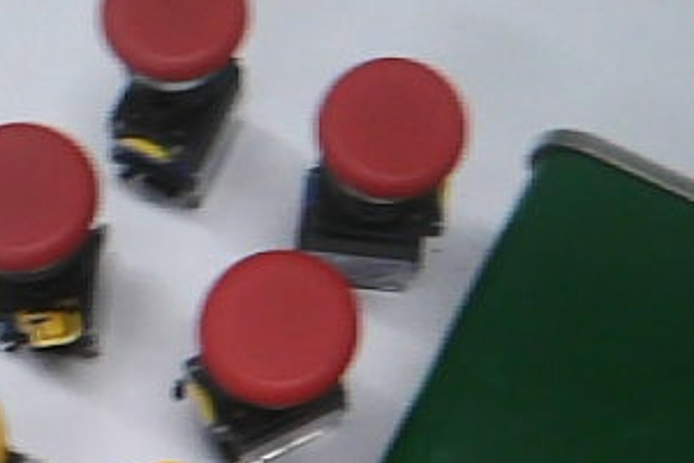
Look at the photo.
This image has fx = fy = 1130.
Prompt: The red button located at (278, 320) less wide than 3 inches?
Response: yes

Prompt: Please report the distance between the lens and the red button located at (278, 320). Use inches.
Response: 10.3 inches

